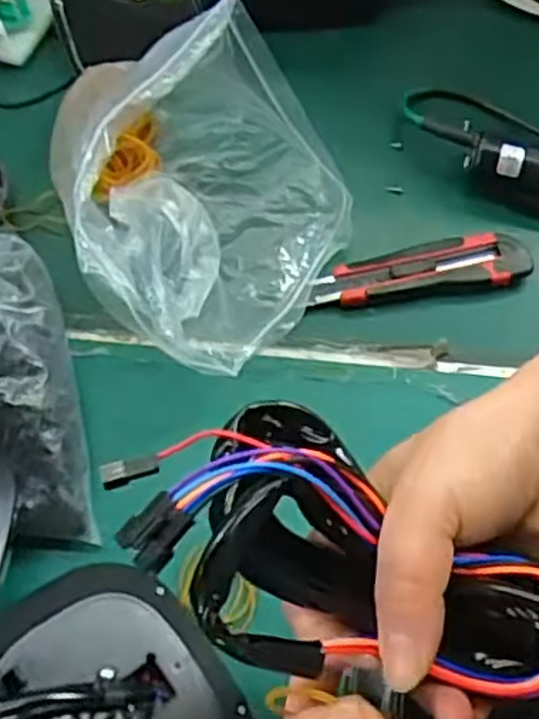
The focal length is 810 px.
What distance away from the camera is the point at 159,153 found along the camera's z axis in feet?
1.972

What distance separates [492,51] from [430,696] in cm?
56.3

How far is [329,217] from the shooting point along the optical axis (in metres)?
0.569

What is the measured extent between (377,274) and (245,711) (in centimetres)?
28.2

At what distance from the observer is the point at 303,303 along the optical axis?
551 mm

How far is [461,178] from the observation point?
610 mm

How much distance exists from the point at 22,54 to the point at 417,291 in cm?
36.7

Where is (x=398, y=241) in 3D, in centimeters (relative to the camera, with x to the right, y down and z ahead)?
(10.2, -9.3, 62.5)

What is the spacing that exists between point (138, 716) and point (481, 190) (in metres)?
0.417

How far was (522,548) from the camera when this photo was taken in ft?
0.945

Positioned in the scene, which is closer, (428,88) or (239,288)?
(239,288)

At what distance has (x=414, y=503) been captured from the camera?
0.264 meters

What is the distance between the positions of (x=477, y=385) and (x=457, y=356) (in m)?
0.024

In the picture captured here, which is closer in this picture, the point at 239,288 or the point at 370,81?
the point at 239,288

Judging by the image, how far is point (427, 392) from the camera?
519mm

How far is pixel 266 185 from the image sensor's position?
591 mm

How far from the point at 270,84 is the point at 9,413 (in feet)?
0.835

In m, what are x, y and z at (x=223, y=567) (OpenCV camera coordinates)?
(-0.014, 0.064, 0.256)

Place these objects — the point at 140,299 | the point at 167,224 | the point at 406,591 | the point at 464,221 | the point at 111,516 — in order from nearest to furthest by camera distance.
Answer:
1. the point at 406,591
2. the point at 140,299
3. the point at 111,516
4. the point at 167,224
5. the point at 464,221

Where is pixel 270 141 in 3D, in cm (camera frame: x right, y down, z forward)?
(0.1, -16.2, 59.3)

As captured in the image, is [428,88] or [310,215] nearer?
[310,215]

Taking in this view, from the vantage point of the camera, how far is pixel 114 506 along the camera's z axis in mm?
497

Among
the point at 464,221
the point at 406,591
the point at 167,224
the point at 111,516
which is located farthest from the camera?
the point at 464,221
